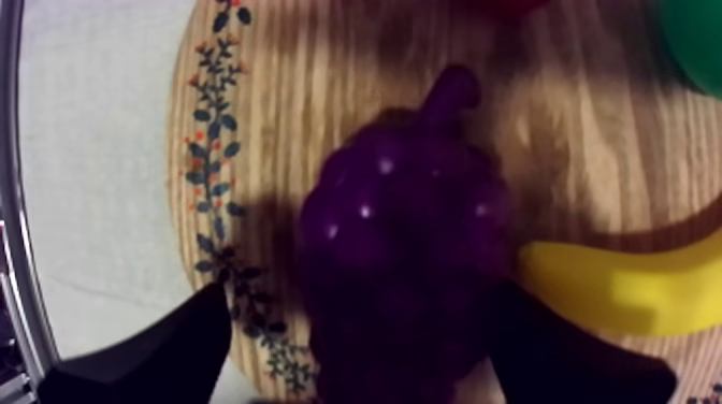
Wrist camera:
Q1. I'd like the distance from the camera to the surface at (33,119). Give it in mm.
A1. 172 millimetres

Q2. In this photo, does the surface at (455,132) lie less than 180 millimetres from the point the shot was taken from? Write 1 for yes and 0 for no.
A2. 1

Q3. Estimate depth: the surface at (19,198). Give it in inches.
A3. 7.3 inches

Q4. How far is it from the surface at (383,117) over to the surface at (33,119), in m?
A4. 0.194 metres

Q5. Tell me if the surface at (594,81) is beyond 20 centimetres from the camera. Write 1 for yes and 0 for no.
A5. 0

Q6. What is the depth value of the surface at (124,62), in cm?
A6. 15.7 centimetres

